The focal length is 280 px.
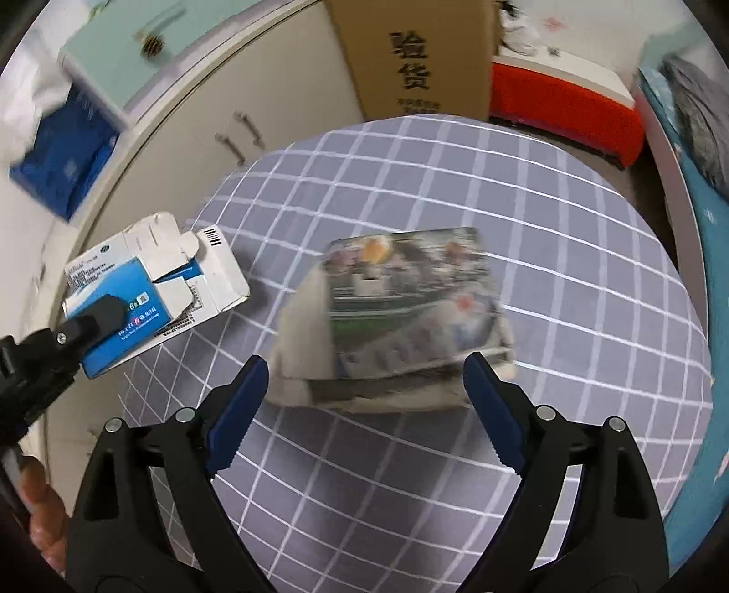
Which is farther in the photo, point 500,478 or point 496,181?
point 496,181

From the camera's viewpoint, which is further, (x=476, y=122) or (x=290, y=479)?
(x=476, y=122)

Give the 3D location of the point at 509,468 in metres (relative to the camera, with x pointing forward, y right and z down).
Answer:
(0.127, 0.088, 0.115)

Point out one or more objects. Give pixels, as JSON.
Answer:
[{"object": "folded newspaper", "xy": [400, 310]}]

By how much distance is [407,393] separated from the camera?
152 millimetres

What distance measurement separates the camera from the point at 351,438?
0.517ft

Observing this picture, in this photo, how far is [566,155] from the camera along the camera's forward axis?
19.2 cm

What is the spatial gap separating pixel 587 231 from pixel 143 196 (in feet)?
2.01

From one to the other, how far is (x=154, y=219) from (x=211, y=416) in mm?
136

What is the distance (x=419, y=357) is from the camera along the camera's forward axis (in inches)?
5.83

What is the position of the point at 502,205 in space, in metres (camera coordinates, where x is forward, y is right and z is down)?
(0.190, 0.103, -0.057)

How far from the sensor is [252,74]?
46.7cm

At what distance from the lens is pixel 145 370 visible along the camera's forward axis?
21.2 cm

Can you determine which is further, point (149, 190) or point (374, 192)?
point (149, 190)

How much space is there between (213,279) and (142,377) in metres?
0.19

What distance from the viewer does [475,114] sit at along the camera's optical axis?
765 mm

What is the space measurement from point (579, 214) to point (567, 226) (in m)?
0.02

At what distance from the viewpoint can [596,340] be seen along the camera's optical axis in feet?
0.46
